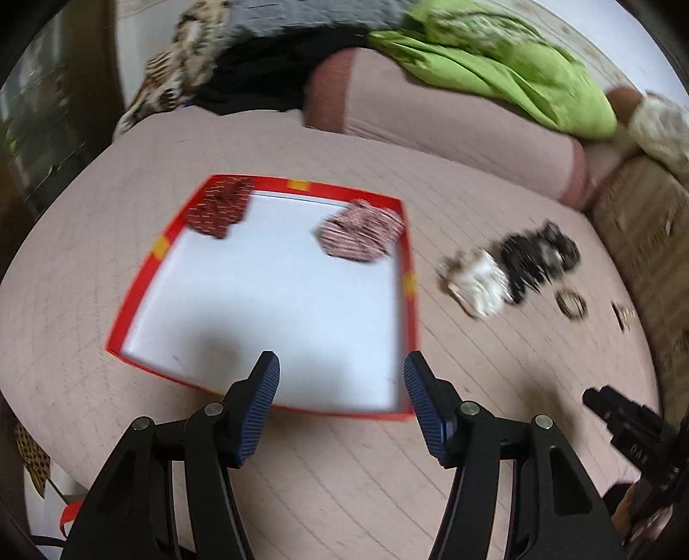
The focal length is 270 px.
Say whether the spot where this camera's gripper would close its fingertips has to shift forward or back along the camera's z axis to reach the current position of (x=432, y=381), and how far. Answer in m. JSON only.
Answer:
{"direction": "back", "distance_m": 0.043}

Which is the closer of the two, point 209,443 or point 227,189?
point 209,443

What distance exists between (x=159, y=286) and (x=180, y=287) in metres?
0.026

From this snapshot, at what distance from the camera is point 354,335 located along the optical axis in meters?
0.226

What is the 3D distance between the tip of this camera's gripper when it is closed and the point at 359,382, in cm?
8.3

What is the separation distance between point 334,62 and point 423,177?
35.9 cm

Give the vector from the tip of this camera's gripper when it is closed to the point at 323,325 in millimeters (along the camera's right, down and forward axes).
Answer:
(-17, -2, 97)

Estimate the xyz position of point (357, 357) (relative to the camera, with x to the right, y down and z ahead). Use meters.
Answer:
(0.012, 0.058, 0.214)

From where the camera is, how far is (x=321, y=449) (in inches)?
6.67

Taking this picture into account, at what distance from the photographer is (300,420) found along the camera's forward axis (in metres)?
0.180

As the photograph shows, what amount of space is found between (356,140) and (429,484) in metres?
0.570

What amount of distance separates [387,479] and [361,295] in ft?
0.546

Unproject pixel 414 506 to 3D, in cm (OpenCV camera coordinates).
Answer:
(5.6, 16.9, 14.7)

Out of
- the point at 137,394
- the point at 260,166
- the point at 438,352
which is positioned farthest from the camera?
the point at 260,166

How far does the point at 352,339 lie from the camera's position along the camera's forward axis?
224 mm

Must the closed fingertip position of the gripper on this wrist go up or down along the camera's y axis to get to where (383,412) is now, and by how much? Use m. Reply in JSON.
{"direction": "down", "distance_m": 0.064}

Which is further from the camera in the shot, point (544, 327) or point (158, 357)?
point (544, 327)

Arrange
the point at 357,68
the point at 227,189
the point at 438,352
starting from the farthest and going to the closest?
1. the point at 357,68
2. the point at 227,189
3. the point at 438,352

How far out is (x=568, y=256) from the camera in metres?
0.310

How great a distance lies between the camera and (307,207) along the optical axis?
317 mm

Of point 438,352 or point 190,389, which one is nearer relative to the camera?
point 190,389

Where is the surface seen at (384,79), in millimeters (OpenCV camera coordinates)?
(91, -454, 439)

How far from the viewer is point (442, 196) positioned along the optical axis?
0.395 meters

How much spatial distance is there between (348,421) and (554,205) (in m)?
0.708

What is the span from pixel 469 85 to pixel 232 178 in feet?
1.727

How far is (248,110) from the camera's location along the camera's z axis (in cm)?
49.9

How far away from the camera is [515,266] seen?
28.6 centimetres
